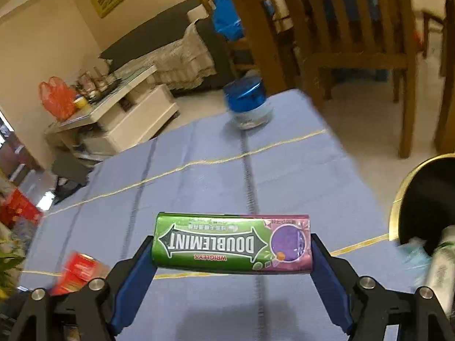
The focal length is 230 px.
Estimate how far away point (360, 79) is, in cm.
113.8
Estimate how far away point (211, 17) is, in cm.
102.0
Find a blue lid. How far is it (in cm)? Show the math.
Pixel: (247, 103)
Edge pixels: (226, 101), (263, 87)
Span in the image = √((263 − 226)² + (101 − 87)²) = 40 px
Physical span ≈ 5.6 cm
Depth = focal length × physical span / span in the image = 230 × 5.6 / 40 = 32.2 cm
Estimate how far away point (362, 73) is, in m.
1.177
